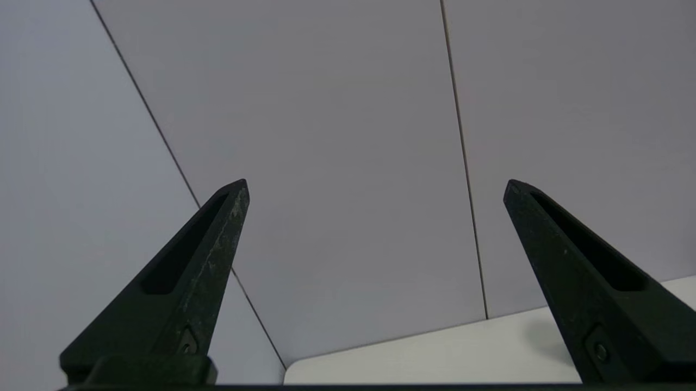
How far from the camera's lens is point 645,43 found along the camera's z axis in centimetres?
43.3

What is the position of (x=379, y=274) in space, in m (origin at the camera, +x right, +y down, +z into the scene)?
(0.055, 0.130, 0.596)

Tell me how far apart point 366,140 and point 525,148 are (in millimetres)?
227

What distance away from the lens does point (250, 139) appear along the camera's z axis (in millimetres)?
482

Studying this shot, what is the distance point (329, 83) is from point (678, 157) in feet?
1.692

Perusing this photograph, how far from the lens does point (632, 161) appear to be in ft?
1.662

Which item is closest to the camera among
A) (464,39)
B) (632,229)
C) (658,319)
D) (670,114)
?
(658,319)

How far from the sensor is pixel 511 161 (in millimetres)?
504

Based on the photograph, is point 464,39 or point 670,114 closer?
point 464,39

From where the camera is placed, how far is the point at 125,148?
16.40 inches

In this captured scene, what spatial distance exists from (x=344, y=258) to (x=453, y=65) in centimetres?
33.1

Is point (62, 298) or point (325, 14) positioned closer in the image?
point (62, 298)

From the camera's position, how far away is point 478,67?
44.4 cm

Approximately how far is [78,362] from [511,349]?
651mm

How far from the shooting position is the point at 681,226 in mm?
561

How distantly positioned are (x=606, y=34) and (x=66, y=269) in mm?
642

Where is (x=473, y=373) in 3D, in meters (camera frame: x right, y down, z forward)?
(0.204, 0.284, 0.563)

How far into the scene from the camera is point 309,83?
45.0 centimetres

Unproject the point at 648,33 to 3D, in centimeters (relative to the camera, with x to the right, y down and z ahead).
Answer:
(37.1, -20.3, 42.8)

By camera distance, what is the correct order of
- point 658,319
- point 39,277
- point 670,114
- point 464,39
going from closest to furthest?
point 658,319 < point 39,277 < point 464,39 < point 670,114

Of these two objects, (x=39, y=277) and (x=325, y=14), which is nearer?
(x=39, y=277)

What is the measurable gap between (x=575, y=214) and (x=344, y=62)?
0.426m

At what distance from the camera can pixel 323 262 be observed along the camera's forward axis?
1.908 feet
